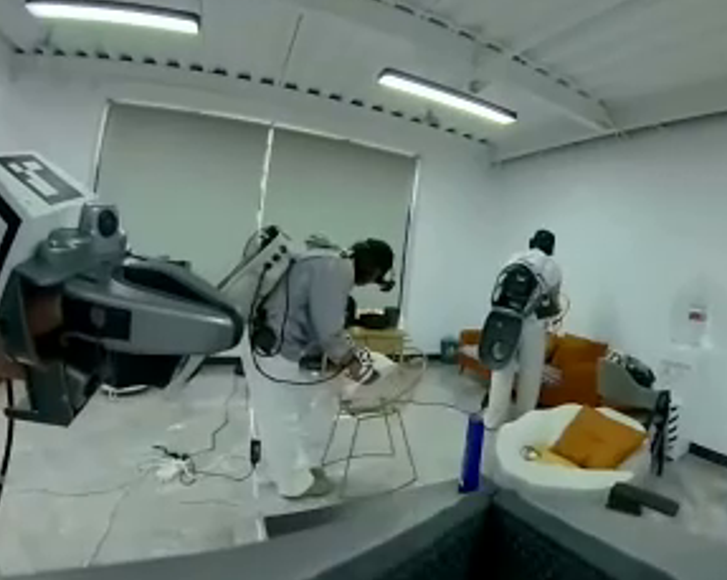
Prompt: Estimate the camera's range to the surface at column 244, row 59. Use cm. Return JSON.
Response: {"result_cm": 349}

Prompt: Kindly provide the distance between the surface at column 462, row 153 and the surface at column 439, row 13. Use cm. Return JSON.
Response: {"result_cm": 273}

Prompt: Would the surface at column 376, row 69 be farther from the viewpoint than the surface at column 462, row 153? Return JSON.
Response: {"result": false}

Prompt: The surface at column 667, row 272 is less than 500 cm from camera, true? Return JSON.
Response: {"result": true}

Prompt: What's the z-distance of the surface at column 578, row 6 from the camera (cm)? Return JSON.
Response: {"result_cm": 178}

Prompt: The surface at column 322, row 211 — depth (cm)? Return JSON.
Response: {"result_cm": 464}

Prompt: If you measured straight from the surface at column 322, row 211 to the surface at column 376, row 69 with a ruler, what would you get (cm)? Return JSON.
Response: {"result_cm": 177}

